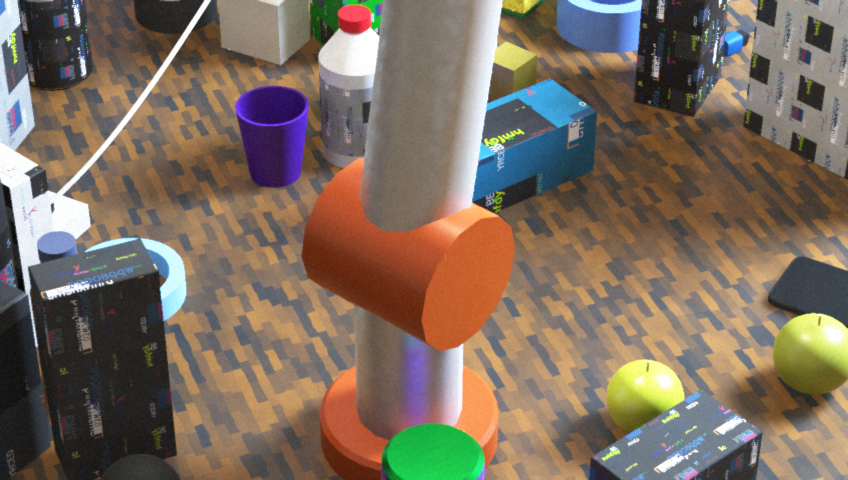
What is the true 3D distance from the cube @ (512, 70) to the spot at pixel (342, 448)?
A: 6.3 ft B: 1.8 ft C: 3.4 ft D: 11.7 ft
B
Depth to the cup @ (273, 133), please.
A: 6.0 ft B: 3.1 ft
A
What is the Euclidean distance between the bottle @ (347, 86) and the cup @ (273, 133)?
A: 0.3 ft B: 0.2 ft
A
Could you estimate how far the box @ (104, 357) is from the camera?
A: 2.5 ft B: 4.9 ft
B
